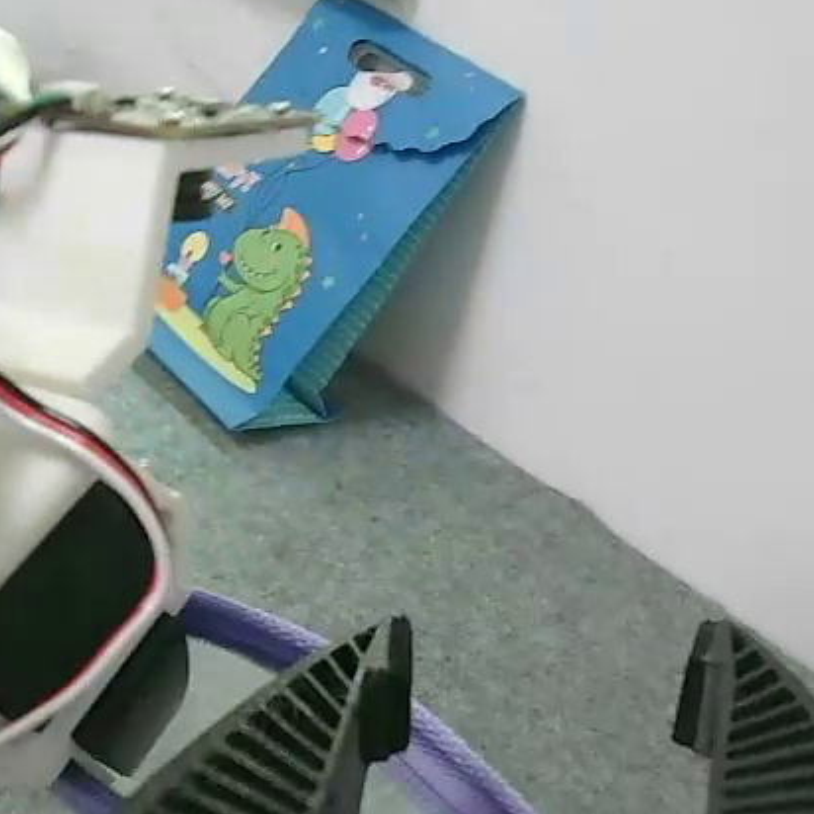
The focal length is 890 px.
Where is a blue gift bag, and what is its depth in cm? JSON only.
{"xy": [323, 212], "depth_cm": 56.2}
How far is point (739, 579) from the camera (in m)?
0.494
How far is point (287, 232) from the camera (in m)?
0.566
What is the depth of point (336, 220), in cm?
55.6
